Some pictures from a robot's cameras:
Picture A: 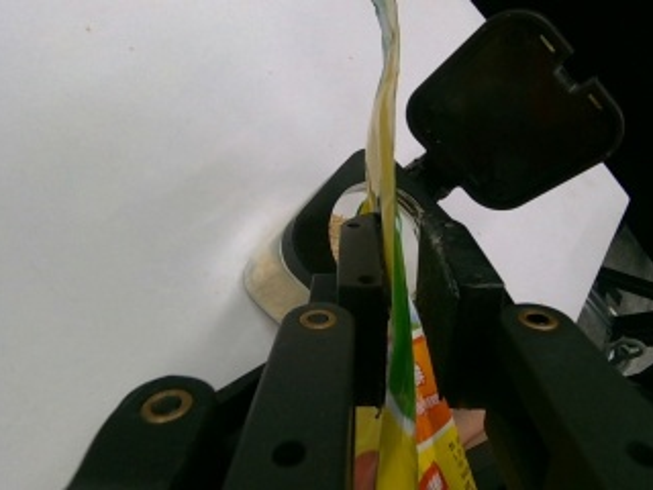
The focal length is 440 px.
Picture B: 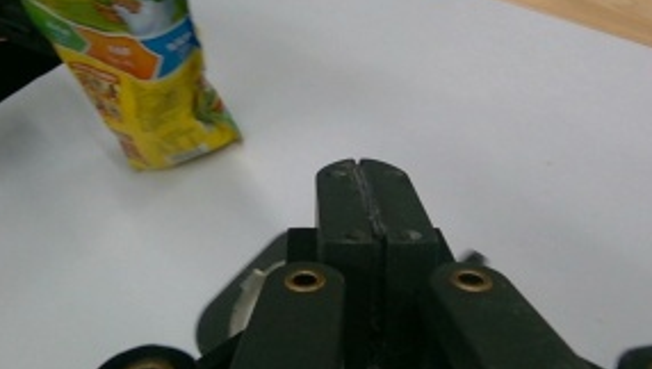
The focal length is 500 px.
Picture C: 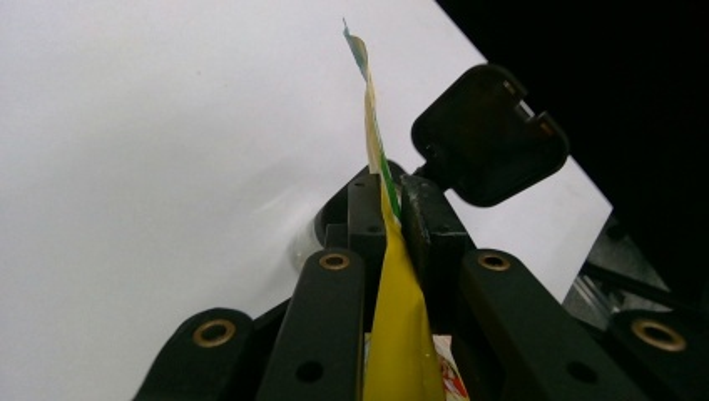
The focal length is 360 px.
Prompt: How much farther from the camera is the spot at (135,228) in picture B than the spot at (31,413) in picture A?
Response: 17.0 centimetres

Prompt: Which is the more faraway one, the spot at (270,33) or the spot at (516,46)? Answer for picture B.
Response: The spot at (270,33)

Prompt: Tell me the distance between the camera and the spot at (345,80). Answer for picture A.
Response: Approximately 31.7 centimetres

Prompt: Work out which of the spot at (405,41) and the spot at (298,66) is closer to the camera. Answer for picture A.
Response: The spot at (298,66)

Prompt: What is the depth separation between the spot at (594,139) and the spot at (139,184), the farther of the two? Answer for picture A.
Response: Approximately 7.0 centimetres

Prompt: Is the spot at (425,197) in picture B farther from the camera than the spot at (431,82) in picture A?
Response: Yes

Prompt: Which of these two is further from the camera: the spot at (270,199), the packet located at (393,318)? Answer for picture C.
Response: The spot at (270,199)

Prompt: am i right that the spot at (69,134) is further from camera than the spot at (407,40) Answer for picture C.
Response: No

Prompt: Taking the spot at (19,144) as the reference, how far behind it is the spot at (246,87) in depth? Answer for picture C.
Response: Approximately 7.7 centimetres

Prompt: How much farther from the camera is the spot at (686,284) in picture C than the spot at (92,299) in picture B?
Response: 84.9 centimetres

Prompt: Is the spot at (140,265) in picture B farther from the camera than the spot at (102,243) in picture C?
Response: Yes

